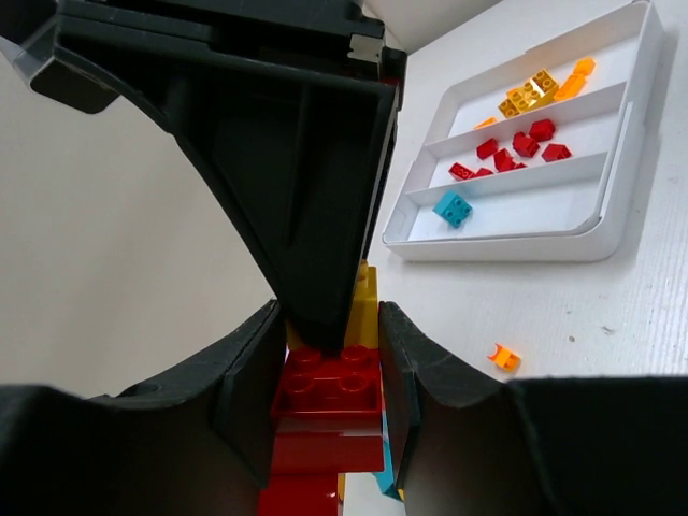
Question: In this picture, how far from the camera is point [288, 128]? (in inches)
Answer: It's 4.8 inches away.

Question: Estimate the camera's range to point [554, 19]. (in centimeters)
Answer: That's 55.9 centimeters.

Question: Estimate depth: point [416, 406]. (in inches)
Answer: It's about 2.8 inches away.

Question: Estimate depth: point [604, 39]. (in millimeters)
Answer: Roughly 451 millimeters.

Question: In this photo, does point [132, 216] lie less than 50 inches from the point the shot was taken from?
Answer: yes

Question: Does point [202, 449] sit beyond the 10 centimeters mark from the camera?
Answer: no

